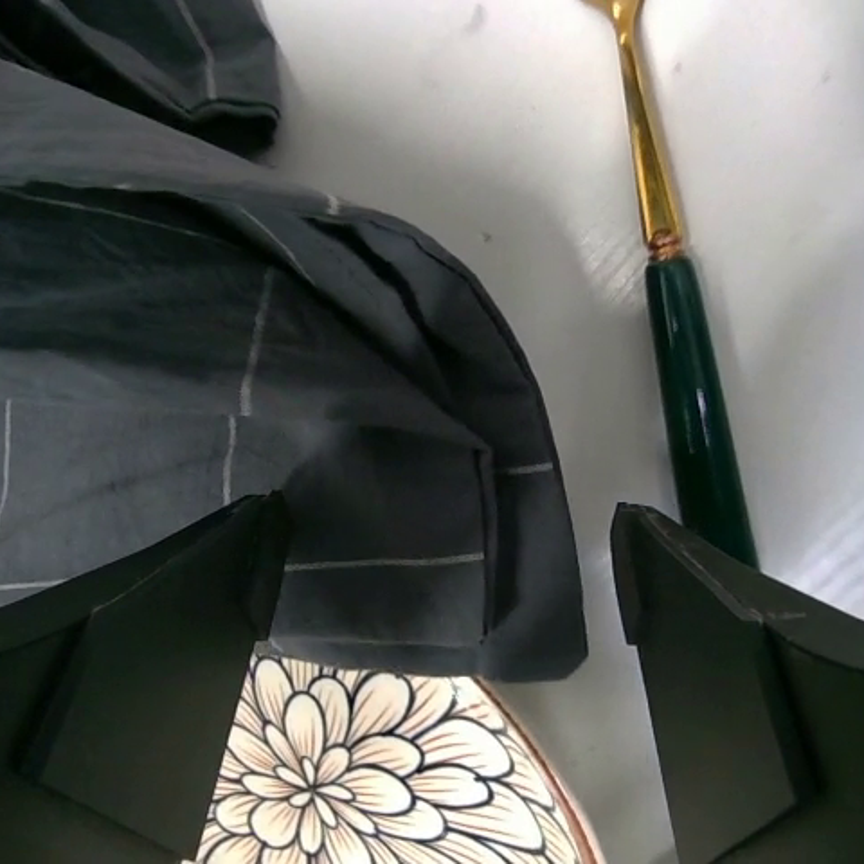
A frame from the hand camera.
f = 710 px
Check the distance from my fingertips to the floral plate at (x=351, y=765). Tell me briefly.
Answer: Approximately 108 mm.
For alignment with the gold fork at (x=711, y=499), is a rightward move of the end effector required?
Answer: Yes.
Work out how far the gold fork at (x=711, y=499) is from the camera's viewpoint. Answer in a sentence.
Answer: The camera is 152 mm from the gold fork at (x=711, y=499).
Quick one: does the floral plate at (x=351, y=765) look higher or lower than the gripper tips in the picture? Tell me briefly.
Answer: In the picture, the floral plate at (x=351, y=765) appears lower than the gripper tips.
